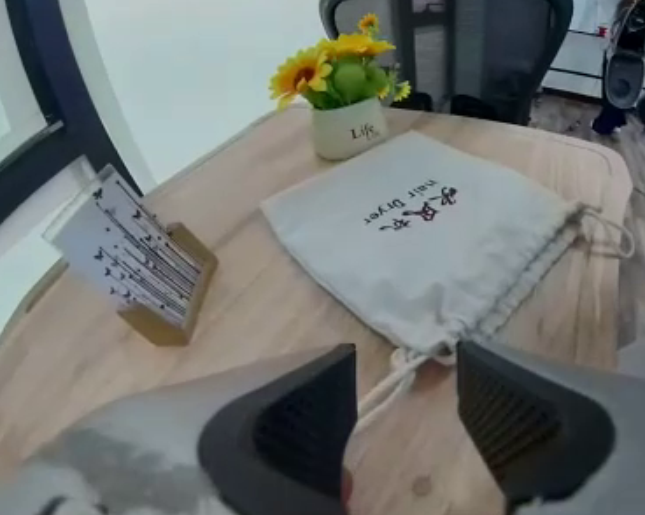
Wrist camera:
Prompt: Could you estimate how far point (x=605, y=107) is from the camera? In m, please. Round it. Tell me briefly.
Response: Roughly 1.21 meters from the viewpoint.

Prompt: Could you estimate how far point (x=393, y=39) is from the camera? In m, please. Round it. Tell me briefly.
Response: Roughly 0.43 meters from the viewpoint.

Prompt: Could you estimate how far point (x=353, y=445) is from the camera? In m, please. Round it. Tell me briefly.
Response: Roughly 0.16 meters from the viewpoint.

Prompt: Could you estimate how far point (x=460, y=132) is from the camera? In m, please. Round it. Tell me briefly.
Response: Roughly 0.36 meters from the viewpoint.

Prompt: Could you estimate how far point (x=610, y=247) is from the camera? In m, please. Round it. Tell me briefly.
Response: Roughly 0.16 meters from the viewpoint.

Prompt: Could you estimate how far point (x=472, y=14) is from the camera? In m, please. Round it. Tell me briefly.
Response: Roughly 0.30 meters from the viewpoint.

Prompt: What depth would a depth sensor at the camera report for point (x=309, y=4)? In m, please. Round it. Tell me briefly.
Response: It's about 0.81 meters away.

